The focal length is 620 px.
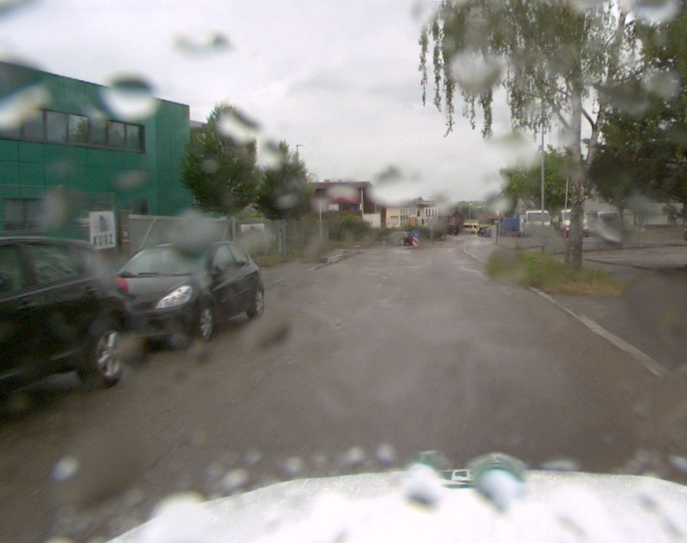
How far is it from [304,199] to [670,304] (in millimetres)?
36946

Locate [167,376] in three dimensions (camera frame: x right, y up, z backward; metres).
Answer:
(-1.84, -1.13, -7.46)

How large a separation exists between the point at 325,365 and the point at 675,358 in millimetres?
4033

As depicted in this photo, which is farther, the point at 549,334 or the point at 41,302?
the point at 549,334

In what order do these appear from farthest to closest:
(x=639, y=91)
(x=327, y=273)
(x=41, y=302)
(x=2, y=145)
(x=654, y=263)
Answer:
(x=2, y=145)
(x=327, y=273)
(x=654, y=263)
(x=639, y=91)
(x=41, y=302)

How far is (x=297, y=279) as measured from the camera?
71.0ft

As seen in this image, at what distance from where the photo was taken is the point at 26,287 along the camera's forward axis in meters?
6.03

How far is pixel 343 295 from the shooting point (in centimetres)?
1549

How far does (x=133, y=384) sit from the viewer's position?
7.20 metres

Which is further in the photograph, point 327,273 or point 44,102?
point 44,102

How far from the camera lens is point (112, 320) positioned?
7.33 m

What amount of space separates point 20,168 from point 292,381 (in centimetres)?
2702

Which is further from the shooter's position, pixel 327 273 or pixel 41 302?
pixel 327 273

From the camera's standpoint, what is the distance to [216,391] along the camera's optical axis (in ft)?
21.7

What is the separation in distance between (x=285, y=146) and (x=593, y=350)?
131 ft

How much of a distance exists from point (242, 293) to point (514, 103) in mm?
11638

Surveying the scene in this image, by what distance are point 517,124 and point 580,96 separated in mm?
1749

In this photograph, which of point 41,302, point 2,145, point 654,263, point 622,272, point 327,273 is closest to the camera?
point 41,302

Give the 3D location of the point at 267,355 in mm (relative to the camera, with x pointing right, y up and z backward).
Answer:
(-884, -1040, -8317)

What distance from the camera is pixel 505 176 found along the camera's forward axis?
2228 inches

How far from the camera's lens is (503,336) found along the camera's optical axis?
8.77 meters

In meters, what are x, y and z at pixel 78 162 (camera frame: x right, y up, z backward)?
(-12.24, 5.28, -32.54)

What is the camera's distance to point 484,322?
9.98 metres
